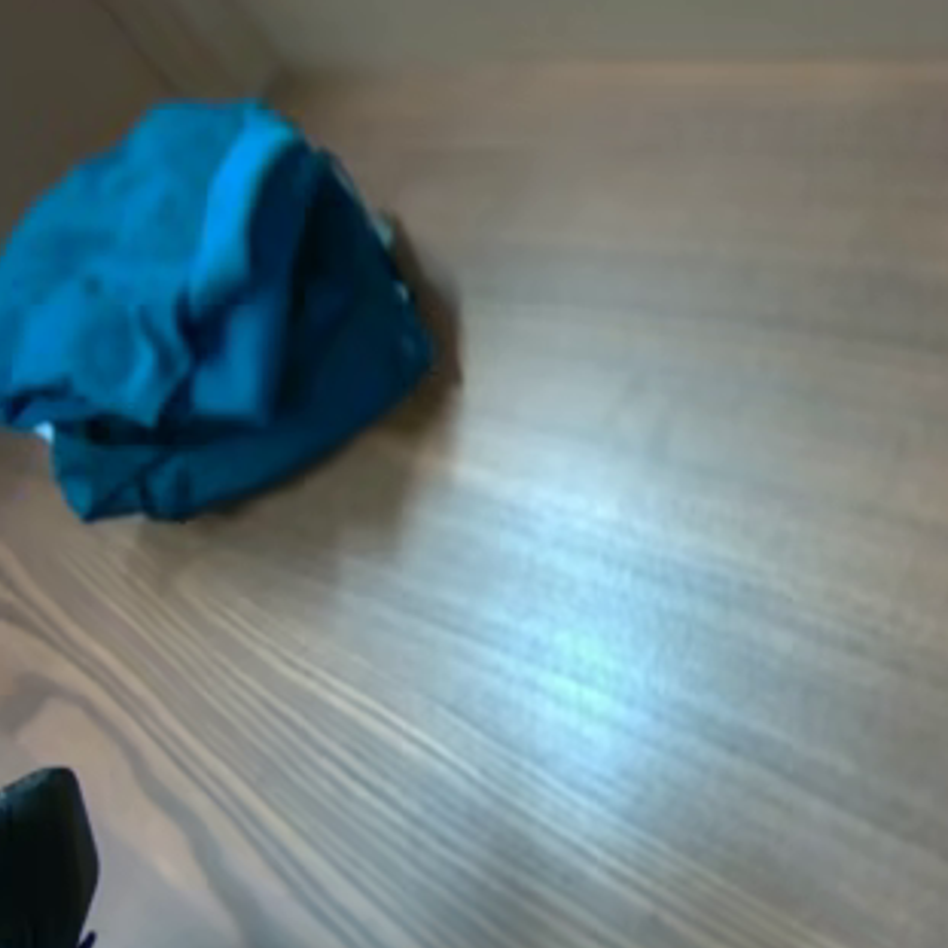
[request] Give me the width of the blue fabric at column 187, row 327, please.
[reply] 23.4 centimeters
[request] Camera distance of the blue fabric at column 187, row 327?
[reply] 57.0 centimeters
